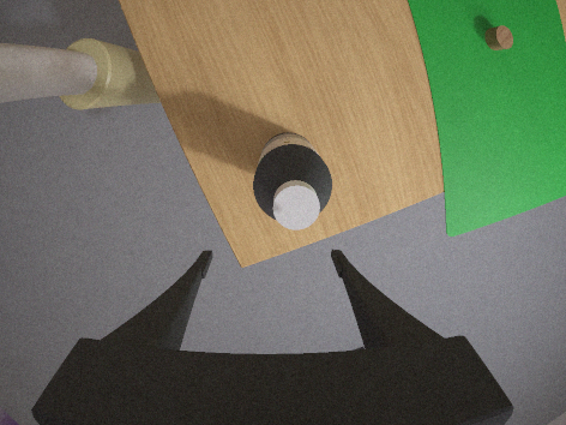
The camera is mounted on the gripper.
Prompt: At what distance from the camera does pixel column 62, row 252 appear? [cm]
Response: Approximately 118.4 centimeters.

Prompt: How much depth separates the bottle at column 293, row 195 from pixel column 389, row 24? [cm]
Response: Approximately 10.1 centimeters.

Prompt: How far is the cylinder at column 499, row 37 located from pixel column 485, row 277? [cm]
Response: Approximately 135.6 centimeters.

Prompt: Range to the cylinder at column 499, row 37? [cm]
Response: Approximately 26.6 centimeters.

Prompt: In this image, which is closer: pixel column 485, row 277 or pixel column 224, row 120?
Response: Pixel column 224, row 120.

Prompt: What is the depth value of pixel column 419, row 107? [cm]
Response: Approximately 32.6 centimeters.

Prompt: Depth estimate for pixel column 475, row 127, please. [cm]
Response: Approximately 33.2 centimeters.

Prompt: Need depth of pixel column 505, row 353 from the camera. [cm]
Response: Approximately 150.5 centimeters.

